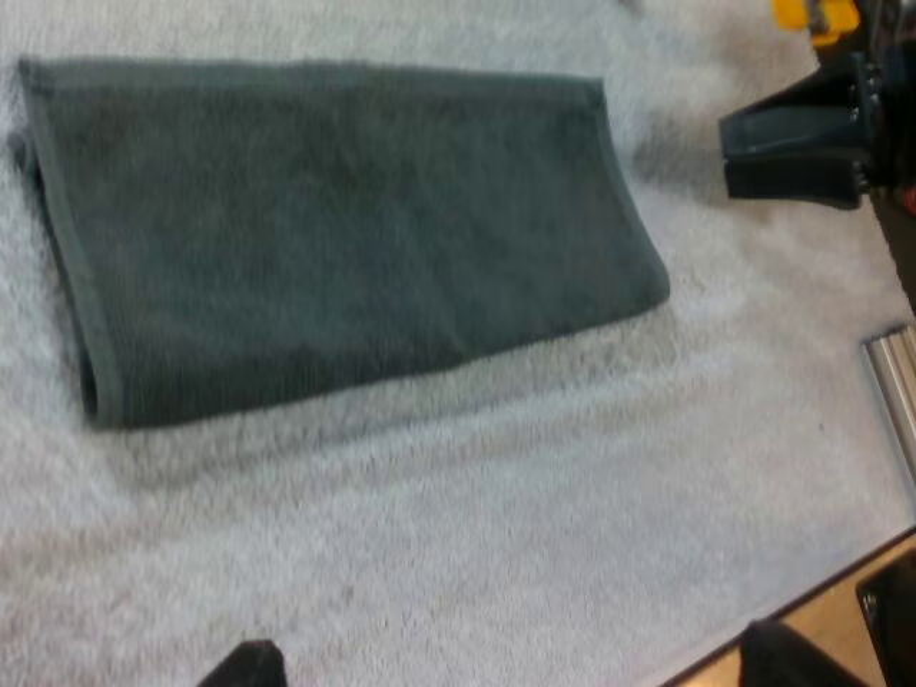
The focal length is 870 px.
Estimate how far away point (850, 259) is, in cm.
62.2
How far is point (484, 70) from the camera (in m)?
0.446
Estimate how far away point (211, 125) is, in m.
0.350
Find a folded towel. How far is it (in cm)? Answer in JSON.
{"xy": [345, 231], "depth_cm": 37.5}
